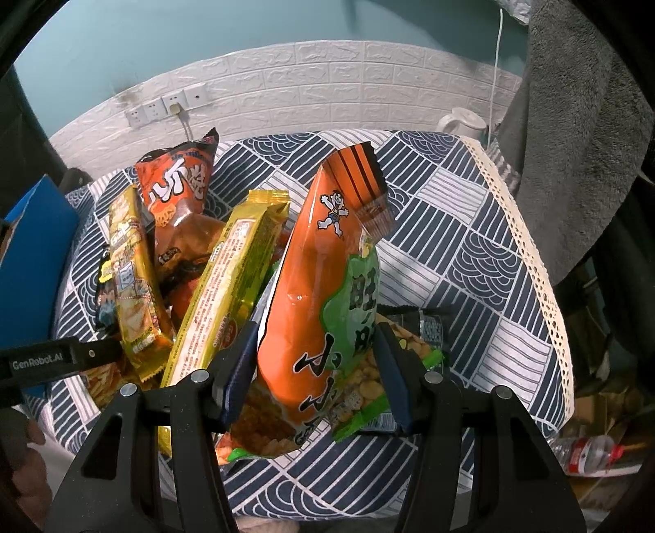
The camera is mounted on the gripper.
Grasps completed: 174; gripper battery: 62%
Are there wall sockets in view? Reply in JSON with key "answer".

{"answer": "yes"}

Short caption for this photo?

Gripper over a table of snacks

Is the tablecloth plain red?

No, it's patterned blue and white

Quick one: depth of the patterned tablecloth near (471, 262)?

22.3 cm

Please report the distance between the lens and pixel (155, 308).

15.2 cm

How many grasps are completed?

174 grasps

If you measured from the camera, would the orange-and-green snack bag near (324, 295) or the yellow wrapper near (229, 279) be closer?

the orange-and-green snack bag

